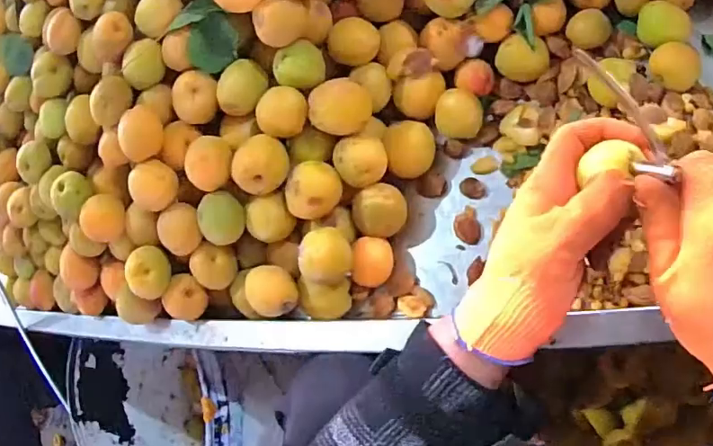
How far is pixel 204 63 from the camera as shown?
0.465 meters

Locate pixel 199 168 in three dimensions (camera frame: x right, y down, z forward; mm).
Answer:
(-135, -43, 448)

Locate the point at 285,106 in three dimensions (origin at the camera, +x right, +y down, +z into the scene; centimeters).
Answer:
(-6.2, -9.2, 44.6)

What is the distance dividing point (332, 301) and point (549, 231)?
254 millimetres

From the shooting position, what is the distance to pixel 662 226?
0.250 m

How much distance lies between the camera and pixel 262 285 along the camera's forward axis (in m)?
0.459

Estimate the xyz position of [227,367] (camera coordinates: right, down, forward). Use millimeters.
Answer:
(-166, 168, 643)

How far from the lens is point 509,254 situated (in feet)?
0.916

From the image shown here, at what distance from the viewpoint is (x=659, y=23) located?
40.5cm

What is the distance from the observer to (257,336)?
0.480 m

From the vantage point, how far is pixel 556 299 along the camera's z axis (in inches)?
10.67

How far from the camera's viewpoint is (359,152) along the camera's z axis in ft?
1.477

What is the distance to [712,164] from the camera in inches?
9.45
